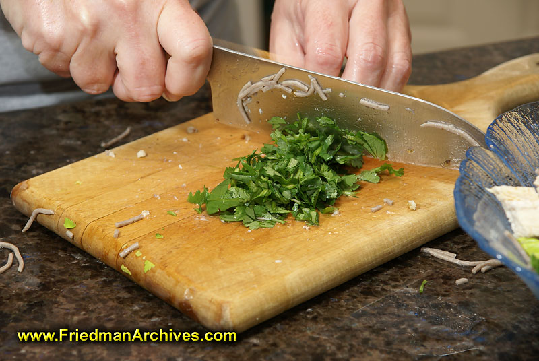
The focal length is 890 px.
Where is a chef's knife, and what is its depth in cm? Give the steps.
Position in the image: (335, 100)
Edge pixels: (208, 74), (483, 145)
Size in the image = √((483 - 208)² + (145 - 74)²) = 284 px
Actual size ≈ 19.2 cm
Distance = focal length · actual size / size in the image = 890 · 19.2 / 284 = 60.2 cm
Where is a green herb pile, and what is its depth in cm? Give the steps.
Position in the image: (295, 175)
Edge pixels: (196, 209), (384, 143)
Size in the image = √((384 - 196)² + (209 - 143)²) = 199 px
Actual size ≈ 12.7 cm
Distance = focal length · actual size / size in the image = 890 · 12.7 / 199 = 56.8 cm
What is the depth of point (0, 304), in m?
0.50
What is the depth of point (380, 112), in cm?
59.5
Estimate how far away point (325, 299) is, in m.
0.51
